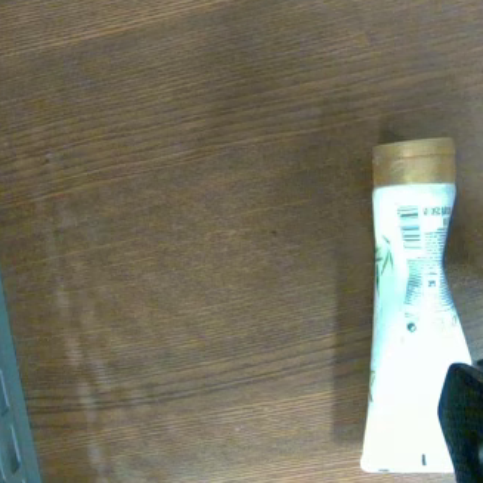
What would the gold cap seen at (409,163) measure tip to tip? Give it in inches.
1.9 in
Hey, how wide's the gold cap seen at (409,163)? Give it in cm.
2.6 cm
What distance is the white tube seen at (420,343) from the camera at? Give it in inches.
11.7 in
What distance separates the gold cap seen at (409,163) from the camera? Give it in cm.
29.3 cm
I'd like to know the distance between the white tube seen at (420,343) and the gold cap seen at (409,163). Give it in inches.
4.4 in
